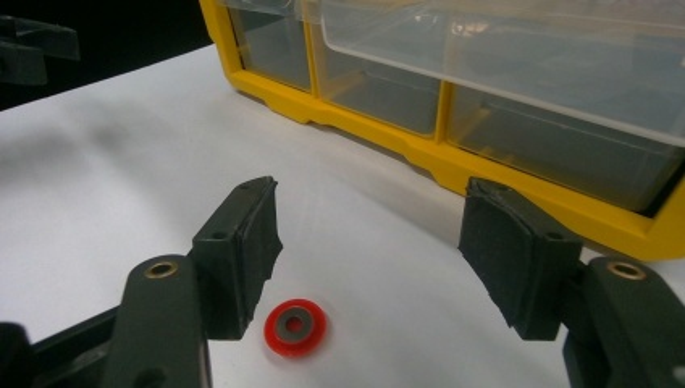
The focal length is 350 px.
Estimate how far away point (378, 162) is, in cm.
27.0
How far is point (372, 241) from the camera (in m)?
0.210
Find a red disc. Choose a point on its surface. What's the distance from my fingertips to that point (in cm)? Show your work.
Where the fingertips would meet: at (369, 214), depth ≈ 11.2 cm
Red disc: at (296, 320), depth ≈ 16.7 cm
Ahead = object depth − fingertip depth = 16.7 − 11.2 = 5.5 cm
Right of the fingertips ≈ -3.0 cm
Down from the fingertips ≈ 5.4 cm
Distance = √(ahead² + right² + down²) = √(5.5² + (-3.0)² + 5.4²) = 8.3 cm
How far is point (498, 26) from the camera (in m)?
0.160
